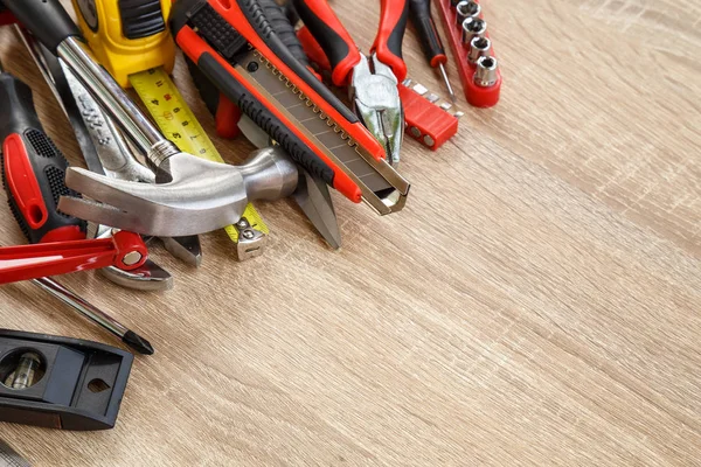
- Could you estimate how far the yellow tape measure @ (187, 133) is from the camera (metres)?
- 0.808 m
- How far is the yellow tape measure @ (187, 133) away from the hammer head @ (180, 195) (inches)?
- 3.4 in
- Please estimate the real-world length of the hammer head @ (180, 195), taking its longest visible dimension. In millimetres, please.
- 110 mm
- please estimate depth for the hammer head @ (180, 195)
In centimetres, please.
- 72.9 cm
